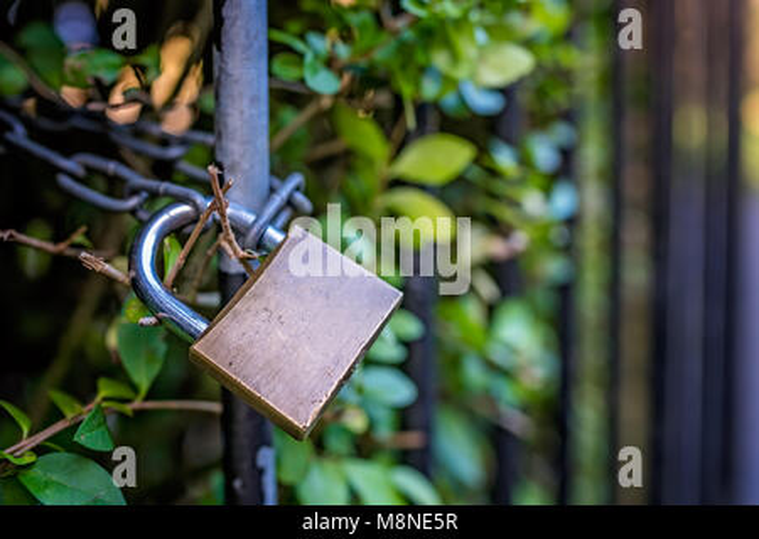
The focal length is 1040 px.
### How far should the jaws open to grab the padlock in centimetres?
5.5 centimeters

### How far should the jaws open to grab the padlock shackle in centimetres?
4.1 centimeters

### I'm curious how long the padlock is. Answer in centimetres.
7.8 centimeters

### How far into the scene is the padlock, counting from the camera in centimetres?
32.9 centimeters

